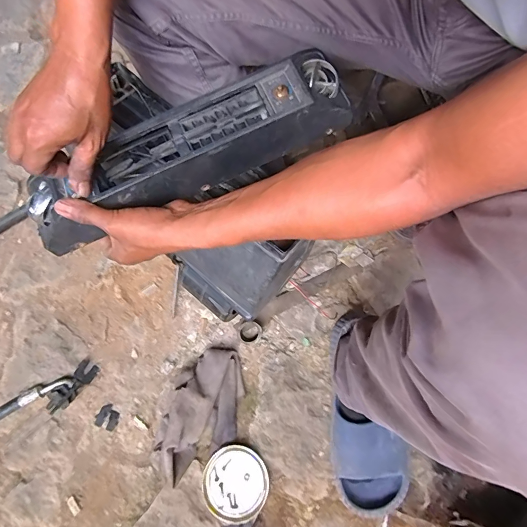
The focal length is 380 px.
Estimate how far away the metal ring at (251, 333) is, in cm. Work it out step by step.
Endpoints: (238, 331), (262, 331)
True size ≈ 4.5 cm
Size in pixels = 262 - 238 = 24 px
Depth = focal length × true size / size in pixels = 380 × 4.5 / 24 = 71.2 cm
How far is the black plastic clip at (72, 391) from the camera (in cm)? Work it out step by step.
Endpoints: (48, 412), (96, 364)
True size ≈ 11.9 cm
Size in pixels = √((96 - 48)² + (412 - 364)²) = 68 px
Depth = focal length × true size / size in pixels = 380 × 11.9 / 68 = 66.5 cm
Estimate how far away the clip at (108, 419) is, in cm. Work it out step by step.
Endpoints: (113, 405), (98, 427)
True size ≈ 4.7 cm
Size in pixels = √((113 - 98)² + (427 - 405)²) = 27 px
Depth = focal length × true size / size in pixels = 380 × 4.7 / 27 = 66.1 cm
